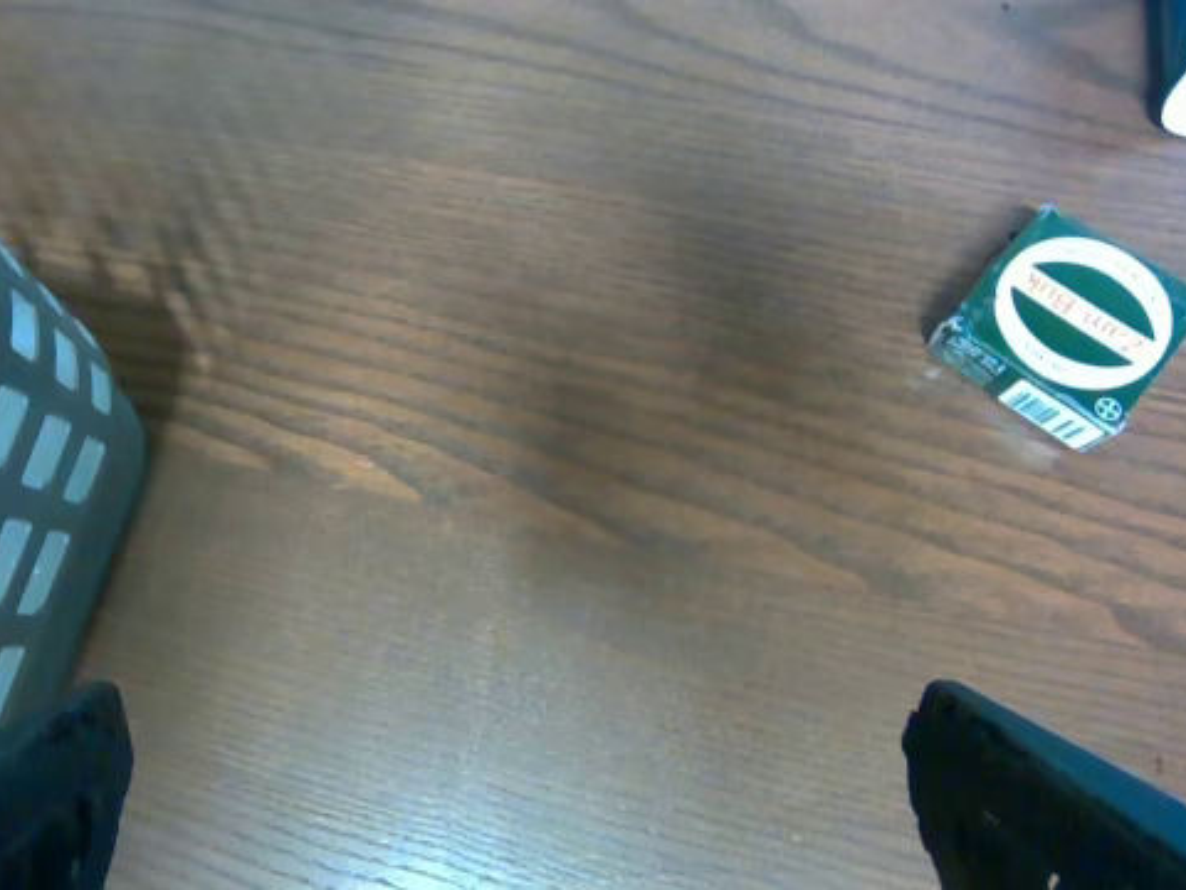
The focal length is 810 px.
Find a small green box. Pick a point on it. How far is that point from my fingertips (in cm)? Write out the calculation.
Where the fingertips would meet: at (504, 732), depth ~ 9.5 cm
Small green box: at (1076, 320), depth ~ 27.3 cm
Forward = object depth - fingertip depth = 27.3 - 9.5 = 17.8 cm
Right of the fingertips ~ 19.4 cm
Down from the fingertips ~ -7.8 cm
Distance = sqrt(forward**2 + right**2 + down**2) = sqrt(17.8**2 + 19.4**2 + (-7.8)**2) = 27.5 cm
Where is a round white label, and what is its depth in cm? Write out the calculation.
Position in the image: (1080, 250)
Opposite edges: (994, 313), (1172, 313)
Apparent size = 1172 - 994 = 178 px
Physical size ~ 5.7 cm
Depth = focal length * physical size / apparent size = 810 * 5.7 / 178 = 25.9 cm
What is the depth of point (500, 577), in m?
0.291
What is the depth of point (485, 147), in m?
0.345
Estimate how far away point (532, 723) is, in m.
0.275
